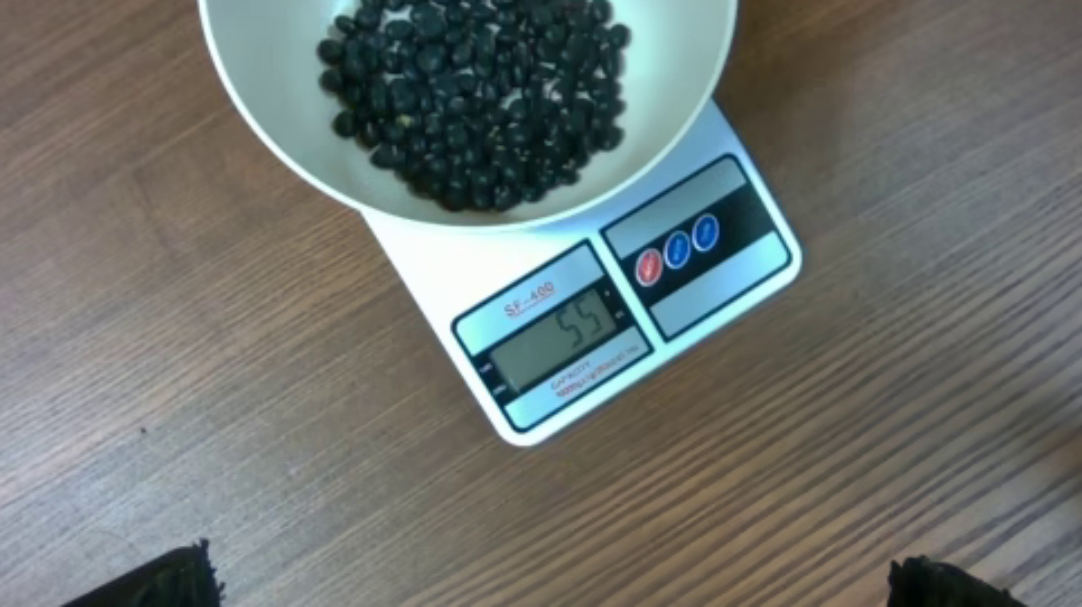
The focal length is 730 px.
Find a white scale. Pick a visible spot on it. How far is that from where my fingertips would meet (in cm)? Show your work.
Where the fingertips would meet: at (565, 592), depth ≈ 9.5 cm
White scale: at (567, 303), depth ≈ 30.4 cm
Ahead = object depth − fingertip depth = 30.4 − 9.5 = 20.9 cm
Right of the fingertips ≈ -0.1 cm
Down from the fingertips ≈ -4.7 cm
Total distance = √(ahead² + right² + down²) = √(20.9² + (-0.1)² + (-4.7)²) = 21.4 cm
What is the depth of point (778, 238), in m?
0.31
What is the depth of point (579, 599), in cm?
31.6
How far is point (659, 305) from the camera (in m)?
0.31
